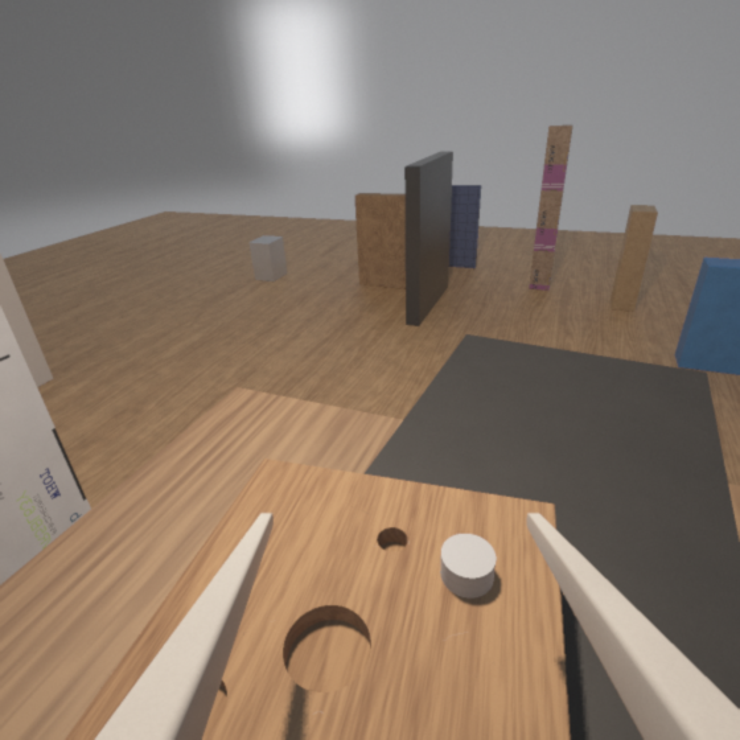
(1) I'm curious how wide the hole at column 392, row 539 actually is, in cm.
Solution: 1.3
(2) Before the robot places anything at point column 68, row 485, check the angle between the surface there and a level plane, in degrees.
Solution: 90
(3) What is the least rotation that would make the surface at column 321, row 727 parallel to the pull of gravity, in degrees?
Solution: 90
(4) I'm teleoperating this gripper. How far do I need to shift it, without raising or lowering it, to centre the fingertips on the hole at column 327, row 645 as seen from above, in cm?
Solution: 2.8
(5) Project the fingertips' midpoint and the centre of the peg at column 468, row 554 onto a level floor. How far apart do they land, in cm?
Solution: 3.2
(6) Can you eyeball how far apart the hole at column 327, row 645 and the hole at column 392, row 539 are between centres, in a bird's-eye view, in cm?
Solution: 5.2
